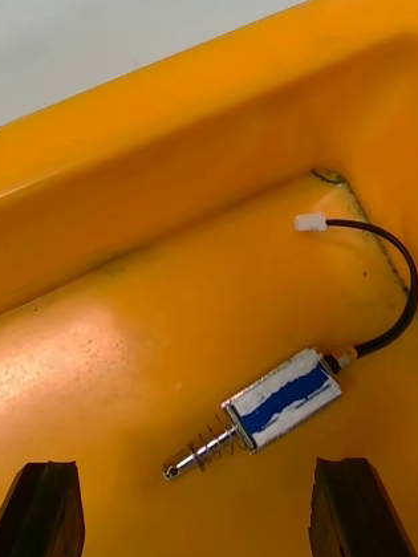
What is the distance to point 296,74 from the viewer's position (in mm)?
104

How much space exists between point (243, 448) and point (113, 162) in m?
0.09

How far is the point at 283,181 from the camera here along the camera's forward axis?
0.16 meters

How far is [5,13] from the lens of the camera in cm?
17.7

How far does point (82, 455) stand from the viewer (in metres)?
0.15

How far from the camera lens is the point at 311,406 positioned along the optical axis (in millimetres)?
145

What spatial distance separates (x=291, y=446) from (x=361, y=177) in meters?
0.08

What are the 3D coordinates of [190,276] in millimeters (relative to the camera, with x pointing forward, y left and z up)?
(163, 6, 1)

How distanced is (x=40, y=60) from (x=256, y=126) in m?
0.10

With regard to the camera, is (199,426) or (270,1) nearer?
(199,426)

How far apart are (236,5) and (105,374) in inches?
5.34

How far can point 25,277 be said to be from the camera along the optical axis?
14.1 cm

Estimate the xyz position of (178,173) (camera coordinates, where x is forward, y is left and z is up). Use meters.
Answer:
(0.122, 0.007, 0.025)

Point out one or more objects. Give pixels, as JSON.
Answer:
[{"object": "short black cable", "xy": [414, 288]}]

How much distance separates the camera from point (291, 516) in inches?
6.02

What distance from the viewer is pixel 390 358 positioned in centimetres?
16.1

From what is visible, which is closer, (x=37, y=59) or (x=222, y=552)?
(x=222, y=552)

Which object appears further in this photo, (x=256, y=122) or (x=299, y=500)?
(x=299, y=500)
